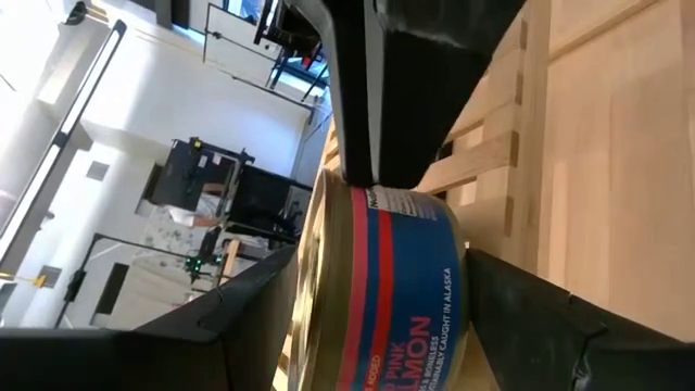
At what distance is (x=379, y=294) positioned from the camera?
8.9 centimetres

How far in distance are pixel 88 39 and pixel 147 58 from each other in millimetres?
661

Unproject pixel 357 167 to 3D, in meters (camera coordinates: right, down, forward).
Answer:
(0.002, -0.009, 0.105)

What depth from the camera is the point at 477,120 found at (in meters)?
0.157

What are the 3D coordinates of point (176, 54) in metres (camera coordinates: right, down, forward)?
(-2.176, -1.800, 4.358)

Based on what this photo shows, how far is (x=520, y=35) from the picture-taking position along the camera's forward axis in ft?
0.465

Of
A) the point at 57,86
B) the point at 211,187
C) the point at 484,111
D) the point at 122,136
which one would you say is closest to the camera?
the point at 484,111

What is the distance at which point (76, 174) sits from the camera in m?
3.627

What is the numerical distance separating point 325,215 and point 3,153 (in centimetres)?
419.3

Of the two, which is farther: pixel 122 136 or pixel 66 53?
pixel 122 136

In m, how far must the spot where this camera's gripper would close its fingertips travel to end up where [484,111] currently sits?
0.086

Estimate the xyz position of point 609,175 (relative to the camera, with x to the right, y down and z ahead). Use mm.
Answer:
(197, -18, 265)

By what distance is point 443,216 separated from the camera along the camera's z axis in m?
0.106

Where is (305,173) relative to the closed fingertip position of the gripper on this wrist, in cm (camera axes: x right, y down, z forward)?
(-55.9, -33.3, 420.8)

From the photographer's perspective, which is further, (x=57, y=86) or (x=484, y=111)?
(x=57, y=86)

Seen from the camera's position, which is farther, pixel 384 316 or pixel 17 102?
pixel 17 102

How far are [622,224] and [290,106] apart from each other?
4.973 meters

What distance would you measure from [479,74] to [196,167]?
3.051m

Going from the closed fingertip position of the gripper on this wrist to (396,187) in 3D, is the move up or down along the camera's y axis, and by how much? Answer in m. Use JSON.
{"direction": "up", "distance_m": 0.022}

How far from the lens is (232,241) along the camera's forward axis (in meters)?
2.979

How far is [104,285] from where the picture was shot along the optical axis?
3099mm

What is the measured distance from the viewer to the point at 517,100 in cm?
13.3

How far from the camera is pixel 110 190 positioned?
3722 millimetres

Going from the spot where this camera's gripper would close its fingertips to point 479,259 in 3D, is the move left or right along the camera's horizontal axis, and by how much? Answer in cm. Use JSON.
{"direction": "right", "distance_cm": 2.5}

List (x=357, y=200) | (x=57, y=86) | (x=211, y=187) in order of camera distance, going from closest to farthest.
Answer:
(x=357, y=200) < (x=211, y=187) < (x=57, y=86)

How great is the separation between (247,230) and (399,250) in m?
3.393

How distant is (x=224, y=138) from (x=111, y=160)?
4.182ft
